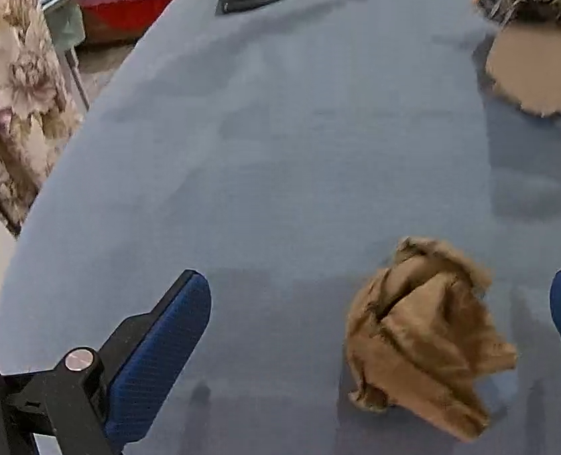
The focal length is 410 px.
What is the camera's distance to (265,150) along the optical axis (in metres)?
0.197

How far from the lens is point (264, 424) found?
0.122 m

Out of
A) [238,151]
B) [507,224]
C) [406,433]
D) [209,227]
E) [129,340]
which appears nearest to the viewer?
[129,340]

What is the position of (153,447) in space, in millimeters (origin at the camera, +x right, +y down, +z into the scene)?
(-46, 75, 122)

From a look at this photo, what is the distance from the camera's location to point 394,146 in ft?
0.606

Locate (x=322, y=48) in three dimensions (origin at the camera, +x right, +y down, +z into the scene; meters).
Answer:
(0.025, -0.117, 0.253)

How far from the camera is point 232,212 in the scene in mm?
176

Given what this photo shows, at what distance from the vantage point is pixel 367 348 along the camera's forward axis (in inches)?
3.97

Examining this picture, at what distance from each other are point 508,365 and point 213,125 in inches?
7.05

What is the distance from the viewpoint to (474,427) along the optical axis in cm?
9.0

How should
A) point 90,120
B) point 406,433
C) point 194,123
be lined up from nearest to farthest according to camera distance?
1. point 406,433
2. point 194,123
3. point 90,120

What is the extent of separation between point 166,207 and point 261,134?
0.198ft

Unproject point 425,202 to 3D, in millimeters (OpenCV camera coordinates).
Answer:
(59, -10, 162)

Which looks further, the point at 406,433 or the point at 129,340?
the point at 406,433

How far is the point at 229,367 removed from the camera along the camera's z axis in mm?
135

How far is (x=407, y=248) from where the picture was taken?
0.378ft

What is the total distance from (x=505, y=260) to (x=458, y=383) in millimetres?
66

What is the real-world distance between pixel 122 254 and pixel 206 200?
4.5 cm

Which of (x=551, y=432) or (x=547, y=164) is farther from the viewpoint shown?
(x=547, y=164)

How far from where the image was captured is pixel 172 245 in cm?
17.0

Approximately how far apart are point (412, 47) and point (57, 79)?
770 millimetres

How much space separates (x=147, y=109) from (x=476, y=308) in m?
0.214
